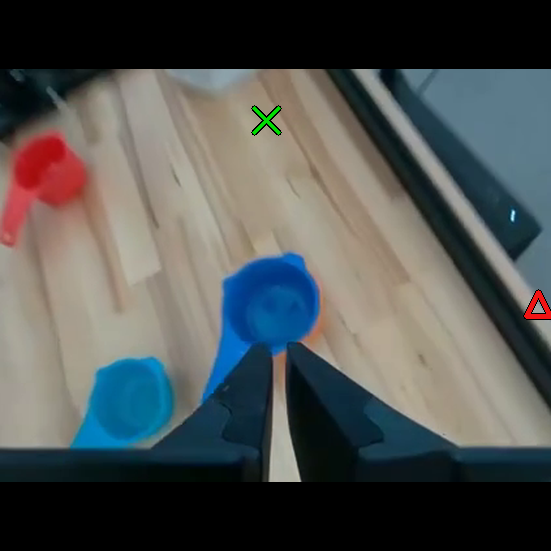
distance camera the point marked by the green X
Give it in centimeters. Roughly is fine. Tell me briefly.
Around 48 cm.
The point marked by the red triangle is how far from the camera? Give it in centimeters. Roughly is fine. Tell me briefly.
It's about 36 cm away.
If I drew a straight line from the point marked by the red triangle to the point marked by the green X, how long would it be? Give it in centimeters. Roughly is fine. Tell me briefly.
I'd say 32 cm.
